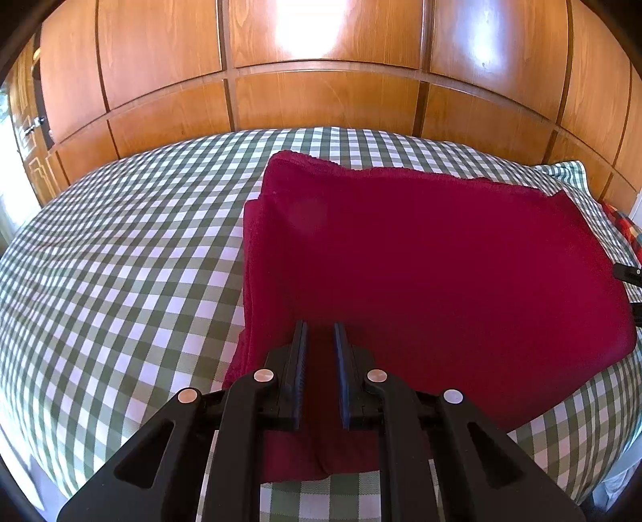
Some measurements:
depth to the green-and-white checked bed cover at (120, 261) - 18.2 cm.
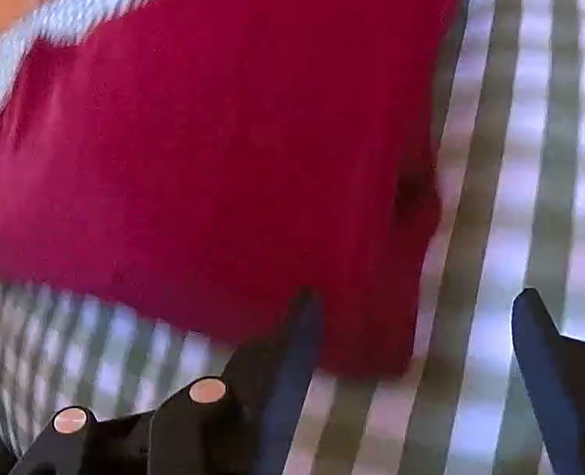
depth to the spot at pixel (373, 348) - 15.6 cm.
